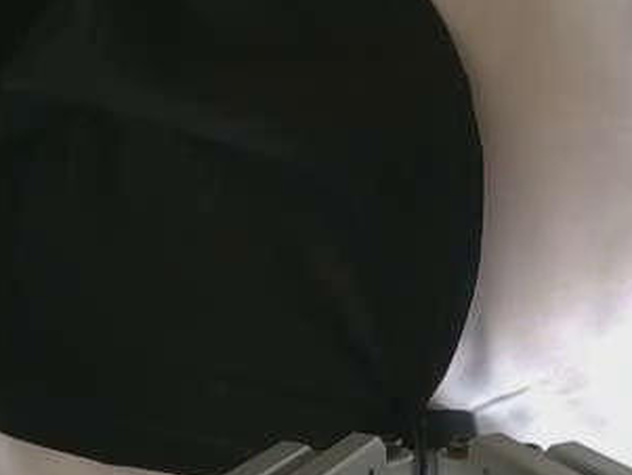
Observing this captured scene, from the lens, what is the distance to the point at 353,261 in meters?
0.231

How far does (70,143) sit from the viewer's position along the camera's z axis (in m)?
0.321

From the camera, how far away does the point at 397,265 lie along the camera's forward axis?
0.223m

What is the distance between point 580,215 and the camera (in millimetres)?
199

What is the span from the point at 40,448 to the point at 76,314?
4.9 cm

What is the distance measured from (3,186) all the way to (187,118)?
0.373 ft

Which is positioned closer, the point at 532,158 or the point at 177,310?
the point at 532,158

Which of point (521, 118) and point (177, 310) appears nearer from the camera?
point (521, 118)

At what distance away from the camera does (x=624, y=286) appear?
19.1cm

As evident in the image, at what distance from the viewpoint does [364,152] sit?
232 millimetres

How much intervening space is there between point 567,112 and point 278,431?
0.119 metres

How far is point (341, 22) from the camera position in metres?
0.254

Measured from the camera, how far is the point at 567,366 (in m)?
0.199

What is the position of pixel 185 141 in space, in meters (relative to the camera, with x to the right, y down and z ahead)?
(-0.043, -0.032, 0.277)

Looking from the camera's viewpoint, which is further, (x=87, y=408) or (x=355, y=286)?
(x=87, y=408)

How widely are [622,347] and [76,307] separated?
18.7 centimetres

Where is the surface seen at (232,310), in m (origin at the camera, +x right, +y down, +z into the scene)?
(-0.025, 0.022, 0.256)
